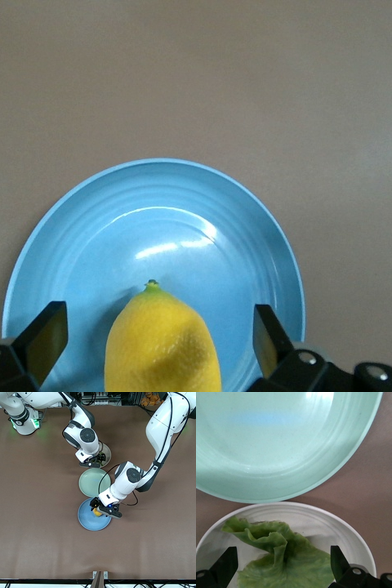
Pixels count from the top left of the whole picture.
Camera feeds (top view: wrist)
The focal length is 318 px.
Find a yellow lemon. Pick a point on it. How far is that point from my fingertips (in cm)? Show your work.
Where the fingertips would meet: pixel (160, 319), depth: about 16.4 cm
Yellow lemon: pixel (161, 343), depth: about 14.7 cm
Forward = object depth - fingertip depth = 14.7 - 16.4 = -1.7 cm
Right of the fingertips: about 0.2 cm
Down from the fingertips: about 0.5 cm
Straight-line distance = sqrt(forward^2 + right^2 + down^2) = sqrt((-1.7)^2 + 0.2^2 + 0.5^2) = 1.8 cm
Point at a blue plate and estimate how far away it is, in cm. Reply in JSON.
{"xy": [88, 237], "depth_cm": 20.6}
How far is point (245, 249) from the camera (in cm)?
24.0
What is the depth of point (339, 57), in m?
0.354
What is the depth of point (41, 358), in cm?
12.2
